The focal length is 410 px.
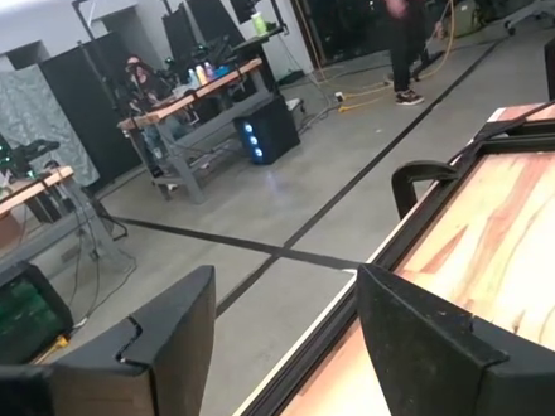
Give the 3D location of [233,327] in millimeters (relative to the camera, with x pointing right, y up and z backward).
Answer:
(-209, -568, -1930)

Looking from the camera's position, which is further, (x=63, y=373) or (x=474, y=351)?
(x=474, y=351)

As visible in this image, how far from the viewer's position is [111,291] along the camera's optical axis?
2723 mm

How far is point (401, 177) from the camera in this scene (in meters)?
0.649

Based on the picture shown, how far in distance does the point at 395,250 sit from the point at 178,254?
2.502 meters

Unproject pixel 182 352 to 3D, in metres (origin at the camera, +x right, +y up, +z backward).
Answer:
(-0.017, -0.025, -0.070)

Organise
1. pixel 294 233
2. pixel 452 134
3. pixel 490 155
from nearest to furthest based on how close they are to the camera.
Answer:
1. pixel 490 155
2. pixel 294 233
3. pixel 452 134

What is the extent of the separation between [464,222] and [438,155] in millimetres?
2302

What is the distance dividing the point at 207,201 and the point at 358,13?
3.333 m

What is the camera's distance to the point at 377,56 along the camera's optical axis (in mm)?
5411

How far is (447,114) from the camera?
10.619 feet

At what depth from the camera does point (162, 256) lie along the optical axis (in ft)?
9.601

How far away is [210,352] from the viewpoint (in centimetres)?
9.4

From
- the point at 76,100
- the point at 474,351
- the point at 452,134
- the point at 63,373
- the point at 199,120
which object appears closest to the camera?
the point at 63,373

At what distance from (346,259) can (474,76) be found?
260.5 centimetres

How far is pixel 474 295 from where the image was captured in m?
0.427

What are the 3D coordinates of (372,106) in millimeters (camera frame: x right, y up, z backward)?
(955, 1024, -4188)

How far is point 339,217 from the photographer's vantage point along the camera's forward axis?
2.480 m

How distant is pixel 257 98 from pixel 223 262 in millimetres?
2036

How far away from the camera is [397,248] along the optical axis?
52.6 centimetres

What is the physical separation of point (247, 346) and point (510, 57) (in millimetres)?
3625

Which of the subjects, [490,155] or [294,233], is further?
[294,233]

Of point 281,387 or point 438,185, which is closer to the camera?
point 281,387
